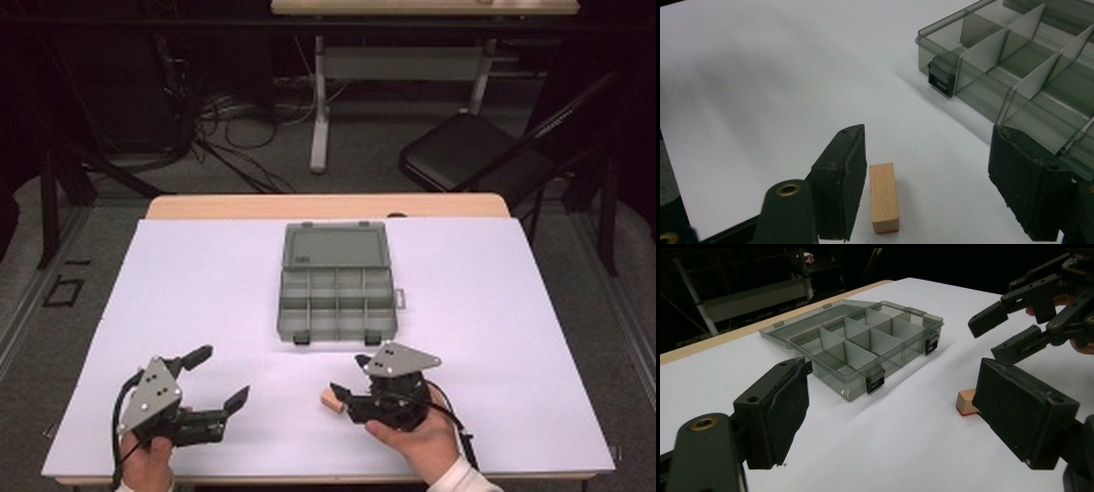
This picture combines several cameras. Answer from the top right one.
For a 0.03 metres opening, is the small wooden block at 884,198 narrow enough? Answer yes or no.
yes

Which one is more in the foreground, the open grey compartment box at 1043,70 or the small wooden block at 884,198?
the small wooden block

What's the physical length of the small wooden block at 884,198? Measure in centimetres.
4.1 centimetres

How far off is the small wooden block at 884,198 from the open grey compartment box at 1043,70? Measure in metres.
0.153 metres

